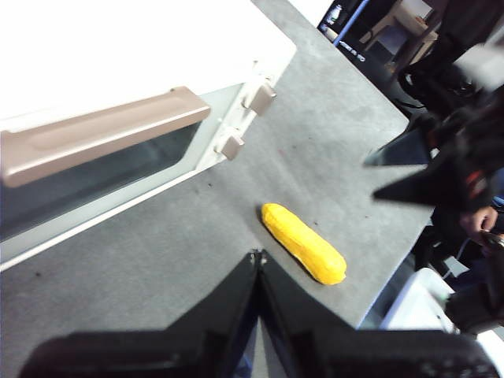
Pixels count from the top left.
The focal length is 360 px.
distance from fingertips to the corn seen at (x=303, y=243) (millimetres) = 324
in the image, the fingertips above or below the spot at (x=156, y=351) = above
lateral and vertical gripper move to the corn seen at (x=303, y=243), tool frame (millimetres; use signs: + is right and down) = [55, 146]
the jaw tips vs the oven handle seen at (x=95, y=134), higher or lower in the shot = lower
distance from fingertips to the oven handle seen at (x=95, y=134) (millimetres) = 127
